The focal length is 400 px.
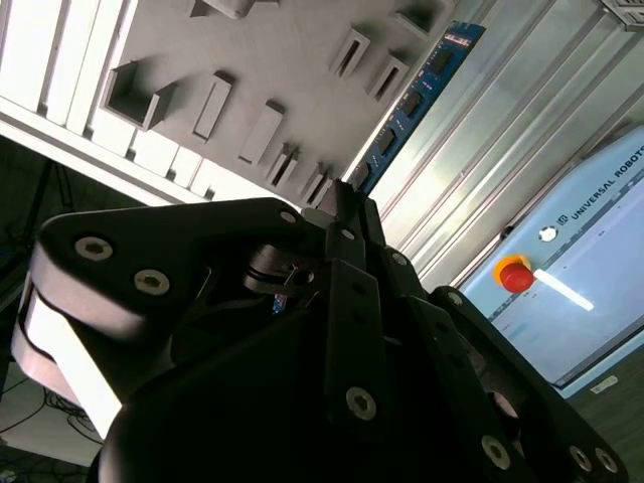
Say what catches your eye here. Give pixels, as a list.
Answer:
- strip [413, 101]

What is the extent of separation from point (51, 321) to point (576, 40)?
0.393m

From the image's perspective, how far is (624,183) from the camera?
0.347m

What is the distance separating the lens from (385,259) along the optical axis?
132 mm

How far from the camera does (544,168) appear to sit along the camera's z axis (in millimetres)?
374

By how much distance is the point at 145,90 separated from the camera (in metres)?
0.333

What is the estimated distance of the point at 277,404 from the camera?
68 mm

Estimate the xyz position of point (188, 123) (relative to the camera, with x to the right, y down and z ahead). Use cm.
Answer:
(-11.5, -10.0, 34.5)

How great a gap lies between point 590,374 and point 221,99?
0.513m

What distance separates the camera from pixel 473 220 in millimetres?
404

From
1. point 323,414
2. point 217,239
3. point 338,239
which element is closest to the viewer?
point 323,414

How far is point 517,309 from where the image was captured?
1.396 ft

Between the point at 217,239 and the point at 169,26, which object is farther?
the point at 169,26

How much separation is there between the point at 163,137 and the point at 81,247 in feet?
1.033

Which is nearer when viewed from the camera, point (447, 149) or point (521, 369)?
point (521, 369)

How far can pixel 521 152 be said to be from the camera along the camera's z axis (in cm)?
36.6

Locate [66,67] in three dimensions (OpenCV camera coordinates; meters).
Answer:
(-0.212, -0.142, 0.329)

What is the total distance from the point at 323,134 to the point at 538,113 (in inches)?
7.48
